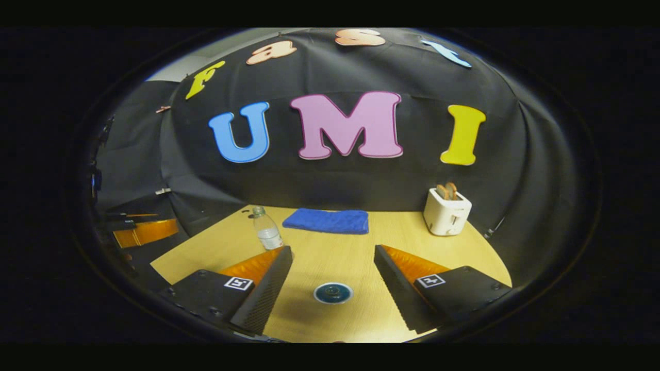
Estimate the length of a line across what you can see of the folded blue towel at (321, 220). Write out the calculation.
True size ≈ 35.7 cm
Endpoints: (284, 220), (368, 222)
Apparent size = √((368 − 284)² + (222 − 220)²) = 84 px
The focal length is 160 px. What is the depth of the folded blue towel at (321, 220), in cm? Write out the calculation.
Distance from the camera = focal length × true size ÷ apparent size = 160 × 35.7 ÷ 84 = 68.0 cm
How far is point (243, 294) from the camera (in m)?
0.055
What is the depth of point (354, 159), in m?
0.533
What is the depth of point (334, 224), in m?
0.633
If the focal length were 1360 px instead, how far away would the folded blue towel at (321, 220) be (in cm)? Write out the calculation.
Distance from the camera = focal length × true size ÷ apparent size = 1360 × 35.7 ÷ 84 = 578.0 cm
